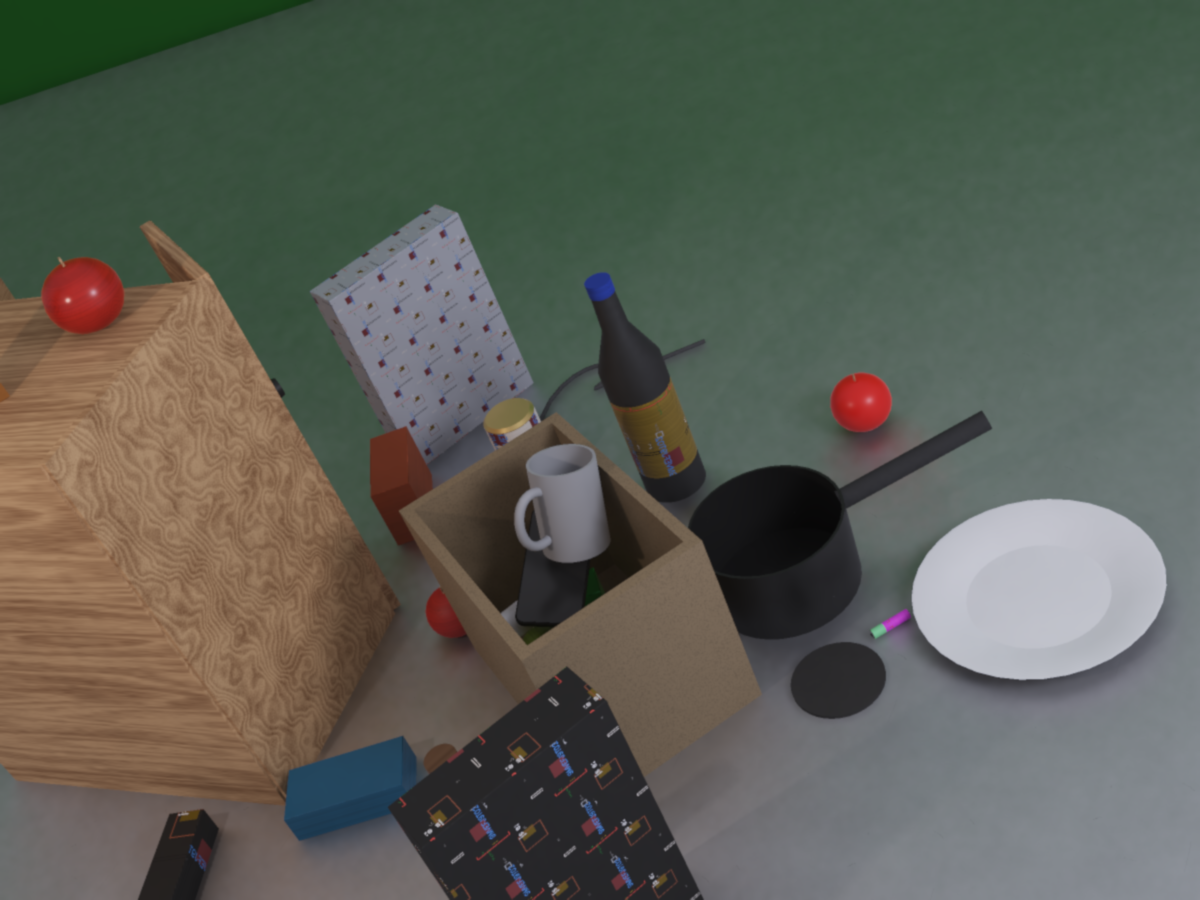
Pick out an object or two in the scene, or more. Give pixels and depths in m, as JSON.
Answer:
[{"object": "coaster", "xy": [838, 680], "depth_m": 1.481}, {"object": "mug", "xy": [565, 504], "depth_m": 1.481}]

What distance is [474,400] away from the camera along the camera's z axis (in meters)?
2.017

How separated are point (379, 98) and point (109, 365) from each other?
176.2 centimetres

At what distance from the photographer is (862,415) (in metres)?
1.722

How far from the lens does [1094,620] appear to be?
1434mm

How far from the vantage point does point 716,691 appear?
1471 millimetres

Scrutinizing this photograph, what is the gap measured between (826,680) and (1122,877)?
0.352 m

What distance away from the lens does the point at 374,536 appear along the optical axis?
1920 mm

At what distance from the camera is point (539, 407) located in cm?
202.1

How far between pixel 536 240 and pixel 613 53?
0.641m

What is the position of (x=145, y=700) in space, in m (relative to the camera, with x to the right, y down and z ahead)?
(-0.471, 0.260, 1.541)

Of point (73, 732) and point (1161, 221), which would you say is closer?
point (73, 732)

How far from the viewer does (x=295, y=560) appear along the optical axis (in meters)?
1.620

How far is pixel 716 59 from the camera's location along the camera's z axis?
2676 mm

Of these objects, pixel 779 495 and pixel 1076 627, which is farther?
pixel 779 495

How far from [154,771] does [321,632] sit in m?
0.239

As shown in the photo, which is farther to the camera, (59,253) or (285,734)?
(59,253)

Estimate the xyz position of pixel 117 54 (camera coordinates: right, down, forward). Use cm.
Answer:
(-122.8, -100.6, 378.3)
